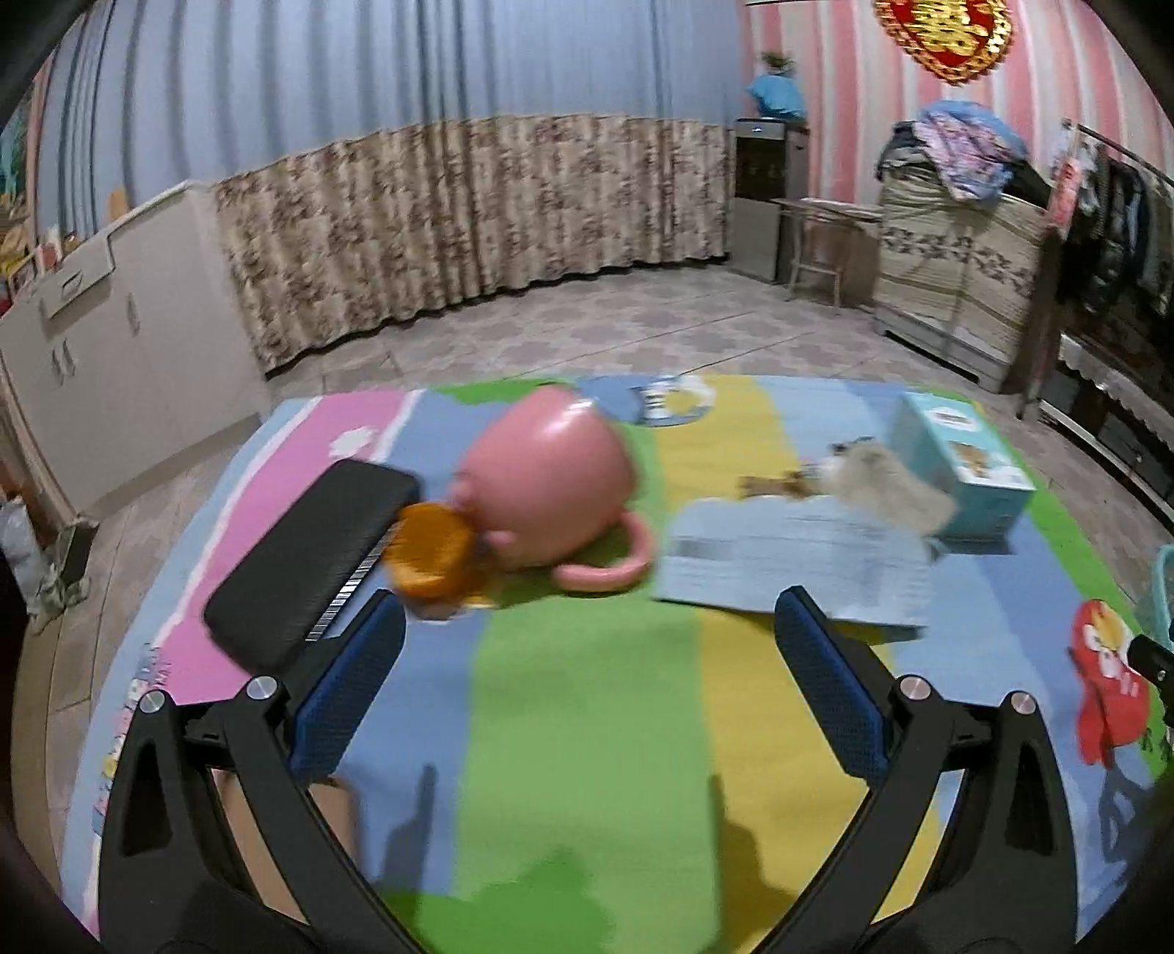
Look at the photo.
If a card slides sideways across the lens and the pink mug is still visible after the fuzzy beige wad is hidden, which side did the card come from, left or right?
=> Right
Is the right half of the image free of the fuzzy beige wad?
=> No
